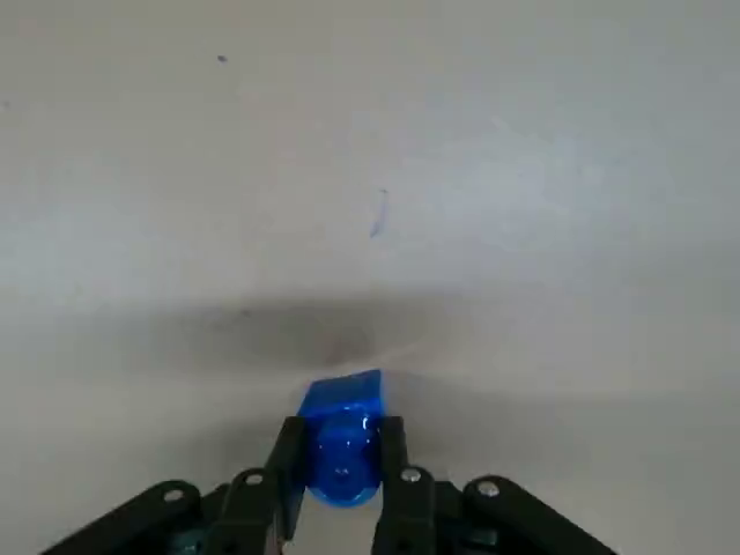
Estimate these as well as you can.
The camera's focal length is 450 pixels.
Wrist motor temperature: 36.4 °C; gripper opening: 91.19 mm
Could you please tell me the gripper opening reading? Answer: 91.19 mm
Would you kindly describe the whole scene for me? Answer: A black two-fingered gripper at the bottom of the view is holding a glossy blue object. Behind it is a plain, pale grey surface with soft shadows and a few small bluish marks.
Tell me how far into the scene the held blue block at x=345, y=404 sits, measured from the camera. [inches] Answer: The depth at the held blue block at x=345, y=404 is 6.2 inches.
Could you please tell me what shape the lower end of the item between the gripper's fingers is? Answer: Its lower end is rounded.
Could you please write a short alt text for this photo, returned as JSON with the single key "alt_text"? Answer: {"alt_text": "A black gripper holding a shiny blue object above a pale surface with a few small marks"}
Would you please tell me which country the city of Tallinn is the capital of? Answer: Estonia
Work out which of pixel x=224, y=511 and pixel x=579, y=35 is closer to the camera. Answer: Looking at pixel x=224, y=511 and pixel x=579, y=35, what sits nearer the lens is pixel x=224, y=511.
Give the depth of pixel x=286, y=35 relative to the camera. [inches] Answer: The picture puts pixel x=286, y=35 at a depth of 7.7 inches.
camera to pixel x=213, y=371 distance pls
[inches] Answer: From the lens, pixel x=213, y=371 is about 8.0 inches away.
